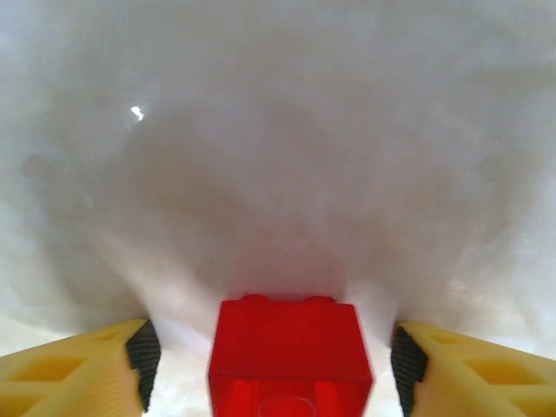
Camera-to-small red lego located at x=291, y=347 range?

~7.1 cm

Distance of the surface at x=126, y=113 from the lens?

~6.2 cm

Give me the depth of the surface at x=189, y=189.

~7.0 cm

